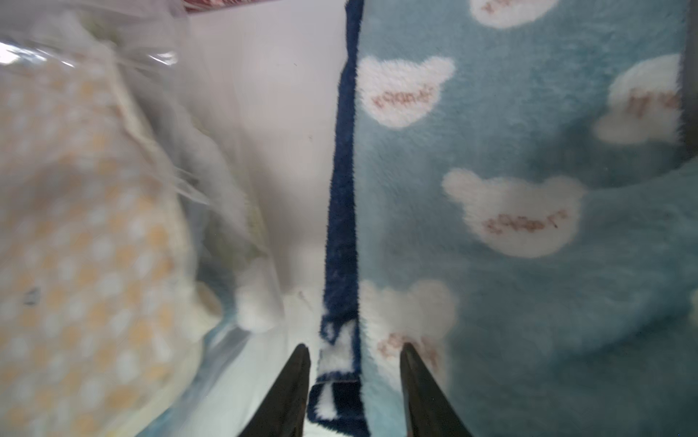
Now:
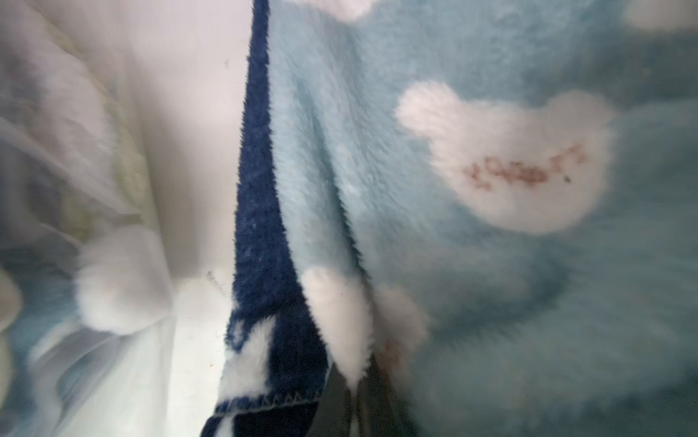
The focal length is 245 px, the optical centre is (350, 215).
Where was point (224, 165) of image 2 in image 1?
[310, 212]
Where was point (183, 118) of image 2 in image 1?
[280, 176]
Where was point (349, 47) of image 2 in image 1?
[417, 144]
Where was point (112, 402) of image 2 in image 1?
[228, 388]
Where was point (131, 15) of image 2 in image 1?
[241, 101]
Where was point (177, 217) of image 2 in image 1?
[276, 249]
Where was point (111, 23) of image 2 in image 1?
[227, 107]
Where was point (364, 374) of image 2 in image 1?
moved
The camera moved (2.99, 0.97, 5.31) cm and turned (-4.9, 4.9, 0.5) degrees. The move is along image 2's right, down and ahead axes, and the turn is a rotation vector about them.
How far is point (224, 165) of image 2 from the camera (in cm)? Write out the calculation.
Same point in image 1: (310, 212)
Lens distortion: small
Without the rotation = (310, 212) rotated by (4.9, -4.9, -0.5) degrees = (288, 191)
Parallax in x = 288 - 224 = 64 px
Pixels from centre = 288 - 350 = -62 px
Depth = (focal length * move right - pixels from centre * move ahead) / parallax = (245 * 2.99 - (-62) * 5.31) / 64 = (732.55 - (-329.22)) / 64 = 1061.77 / 64 = 16.6 cm
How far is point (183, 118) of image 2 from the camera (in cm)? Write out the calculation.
Same point in image 1: (280, 176)
Lens distortion: small
Without the rotation = (280, 176) rotated by (4.9, -4.9, -0.5) degrees = (255, 153)
Parallax in x = 255 - 183 = 72 px
Pixels from centre = 255 - 350 = -95 px
Depth = (focal length * move right - pixels from centre * move ahead) / parallax = (245 * 2.99 - (-95) * 5.31) / 72 = (732.55 - (-504.45)) / 72 = 1237 / 72 = 17.2 cm
